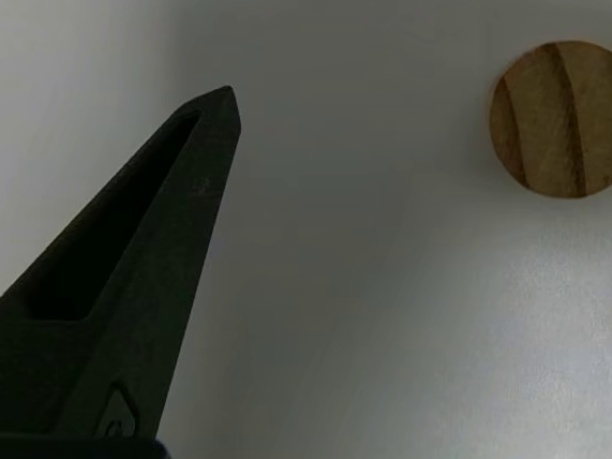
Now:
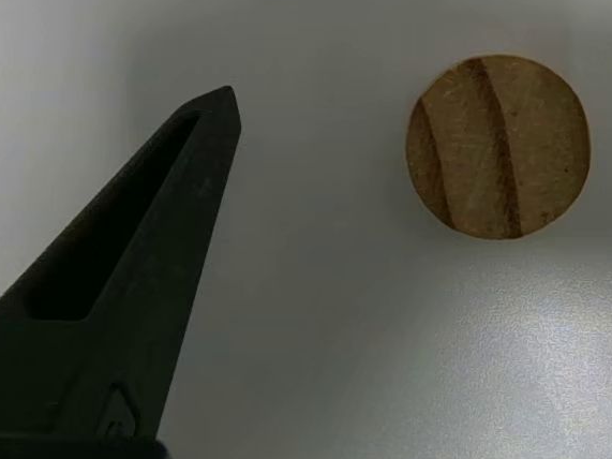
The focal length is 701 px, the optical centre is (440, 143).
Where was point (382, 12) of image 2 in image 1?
[452, 8]
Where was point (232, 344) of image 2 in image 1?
[311, 300]
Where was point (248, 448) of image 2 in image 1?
[322, 395]
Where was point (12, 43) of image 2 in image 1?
[129, 30]
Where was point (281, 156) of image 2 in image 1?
[360, 133]
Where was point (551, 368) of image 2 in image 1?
[595, 330]
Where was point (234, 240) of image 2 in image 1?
[316, 207]
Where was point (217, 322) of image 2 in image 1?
[298, 280]
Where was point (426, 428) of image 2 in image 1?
[481, 381]
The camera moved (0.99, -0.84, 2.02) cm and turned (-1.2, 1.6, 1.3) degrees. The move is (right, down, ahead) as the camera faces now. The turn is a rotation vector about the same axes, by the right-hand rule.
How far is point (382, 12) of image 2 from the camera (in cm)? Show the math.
Same point in image 1: (452, 8)
Lens distortion: small
Without the rotation = (452, 8) rotated by (1.2, -1.6, -1.3) degrees = (429, -7)
Disparity in x = 429 − 382 = 47 px
Pixels from centre = 429 − 440 = -11 px
Depth = (focal length × move right − pixels from centre × move ahead) ÷ disparity = (701 × 0.99 − (-11) × 2.02) ÷ 47 = (693.99 − (-22.22)) ÷ 47 = 716.21 ÷ 47 = 15.2 cm
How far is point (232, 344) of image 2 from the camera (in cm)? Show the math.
Same point in image 1: (311, 300)
Lens distortion: small
Without the rotation = (311, 300) rotated by (1.2, -1.6, -1.3) degrees = (295, 289)
Disparity in x = 295 − 232 = 63 px
Pixels from centre = 295 − 440 = -145 px
Depth = (focal length × move right − pixels from centre × move ahead) ÷ disparity = (701 × 0.99 − (-145) × 2.02) ÷ 63 = (693.99 − (-292.9)) ÷ 63 = 986.89 ÷ 63 = 15.7 cm
